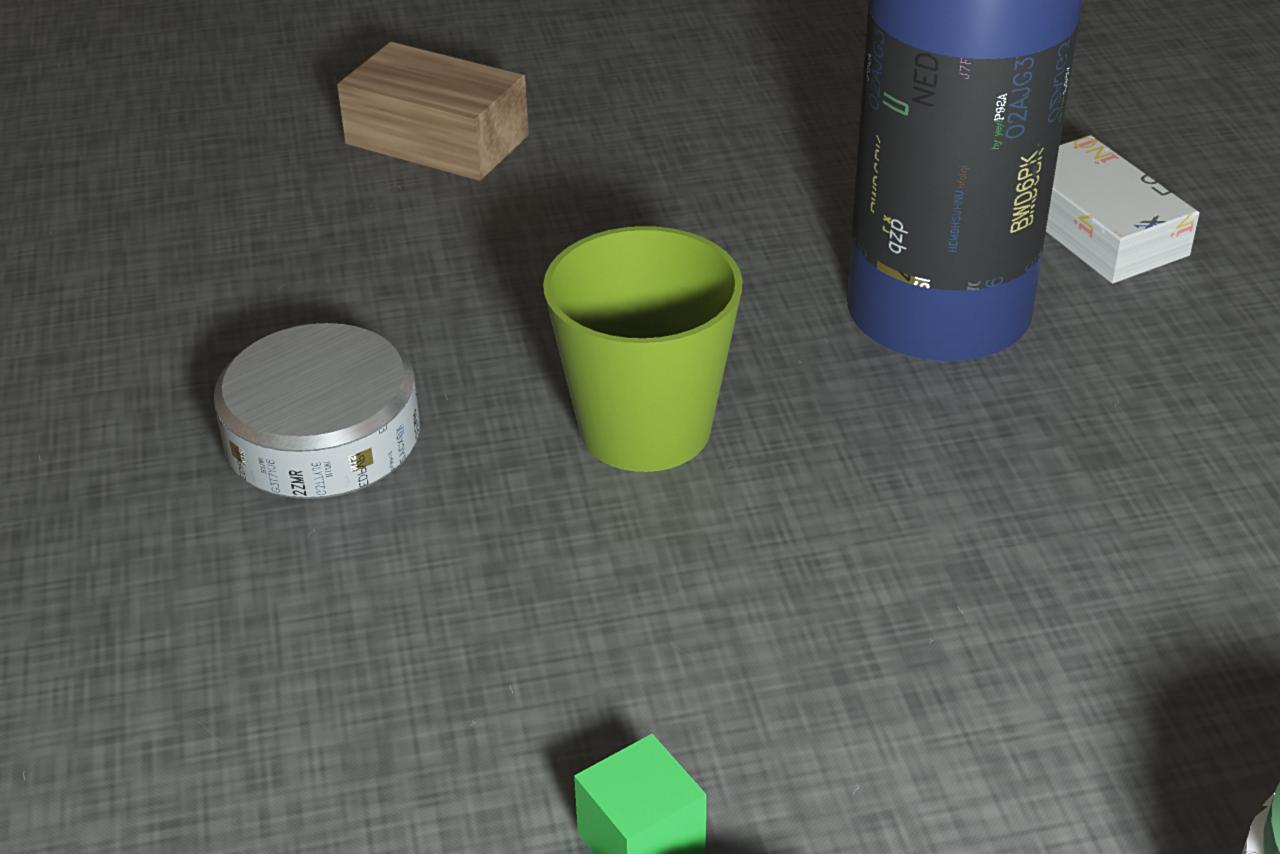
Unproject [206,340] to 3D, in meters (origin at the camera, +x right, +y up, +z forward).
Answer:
(-0.204, 0.041, 0.847)

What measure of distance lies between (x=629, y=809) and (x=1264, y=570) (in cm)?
29.1

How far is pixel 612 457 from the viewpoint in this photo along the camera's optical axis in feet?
2.524

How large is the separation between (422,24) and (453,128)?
174 mm

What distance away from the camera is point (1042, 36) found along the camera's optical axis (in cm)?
72.6

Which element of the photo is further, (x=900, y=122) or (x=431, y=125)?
(x=431, y=125)

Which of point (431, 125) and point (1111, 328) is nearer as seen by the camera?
point (1111, 328)

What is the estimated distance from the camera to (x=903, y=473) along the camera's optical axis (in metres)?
0.768

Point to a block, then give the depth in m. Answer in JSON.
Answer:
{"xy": [434, 110], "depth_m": 0.933}

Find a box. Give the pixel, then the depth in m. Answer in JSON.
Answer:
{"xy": [1116, 213], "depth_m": 0.869}

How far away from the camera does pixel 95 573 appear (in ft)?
2.392

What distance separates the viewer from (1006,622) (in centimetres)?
70.1

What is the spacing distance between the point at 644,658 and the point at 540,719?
0.049m

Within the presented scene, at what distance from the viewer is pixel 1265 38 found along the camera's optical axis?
1.053m

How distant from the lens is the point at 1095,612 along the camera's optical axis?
2.310 feet

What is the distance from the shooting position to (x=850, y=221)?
0.914 m

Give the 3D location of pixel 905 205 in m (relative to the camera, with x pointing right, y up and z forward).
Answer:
(0.115, 0.096, 0.782)

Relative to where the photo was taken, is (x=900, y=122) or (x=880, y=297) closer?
(x=900, y=122)

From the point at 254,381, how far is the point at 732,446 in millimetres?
207
